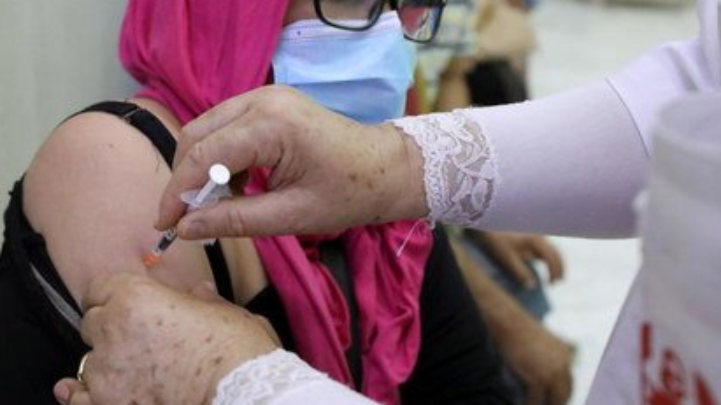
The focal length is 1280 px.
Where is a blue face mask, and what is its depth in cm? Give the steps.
Position in the image: (348, 67)
Endpoints: (274, 53), (411, 79)
Size in pixels = sqrt((411 - 274)^2 + (79 - 53)^2) = 139 px
Real size ≈ 11.8 cm
Depth = focal length * real size / size in pixels = 1280 * 11.8 / 139 = 108.7 cm
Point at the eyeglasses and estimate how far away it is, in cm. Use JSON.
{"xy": [371, 0], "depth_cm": 109.2}
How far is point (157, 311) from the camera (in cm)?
82.1
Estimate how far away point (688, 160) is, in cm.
63.0
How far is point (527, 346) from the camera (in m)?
1.484
